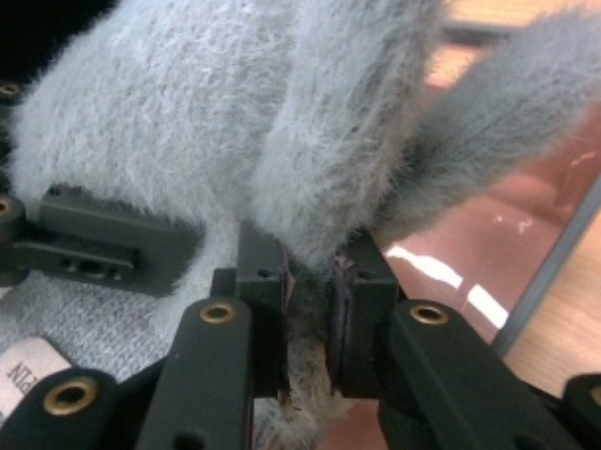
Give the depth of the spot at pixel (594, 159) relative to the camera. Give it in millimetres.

198 mm

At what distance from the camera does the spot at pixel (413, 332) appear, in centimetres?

6.7 cm

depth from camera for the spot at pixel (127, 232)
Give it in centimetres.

8.5 cm

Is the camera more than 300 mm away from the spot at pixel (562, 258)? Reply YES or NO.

NO

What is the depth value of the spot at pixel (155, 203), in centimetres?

9.1 cm

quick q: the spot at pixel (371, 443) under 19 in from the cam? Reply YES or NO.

YES

